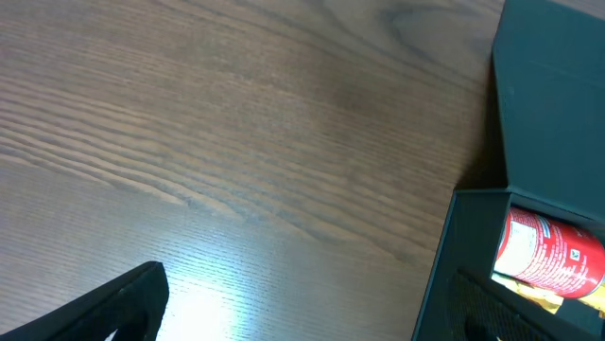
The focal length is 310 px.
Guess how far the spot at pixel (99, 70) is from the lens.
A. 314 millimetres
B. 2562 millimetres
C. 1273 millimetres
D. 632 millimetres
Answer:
A. 314 millimetres
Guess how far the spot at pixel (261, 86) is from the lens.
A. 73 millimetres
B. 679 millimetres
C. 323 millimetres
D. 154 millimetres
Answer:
C. 323 millimetres
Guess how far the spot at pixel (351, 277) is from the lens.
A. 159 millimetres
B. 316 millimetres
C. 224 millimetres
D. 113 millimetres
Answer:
B. 316 millimetres
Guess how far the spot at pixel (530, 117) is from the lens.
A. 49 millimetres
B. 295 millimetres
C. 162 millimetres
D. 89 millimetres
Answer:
B. 295 millimetres
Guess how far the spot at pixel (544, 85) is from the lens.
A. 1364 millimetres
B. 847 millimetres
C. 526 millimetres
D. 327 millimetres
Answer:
D. 327 millimetres
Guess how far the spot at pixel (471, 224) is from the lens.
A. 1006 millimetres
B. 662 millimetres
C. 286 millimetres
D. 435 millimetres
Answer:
C. 286 millimetres
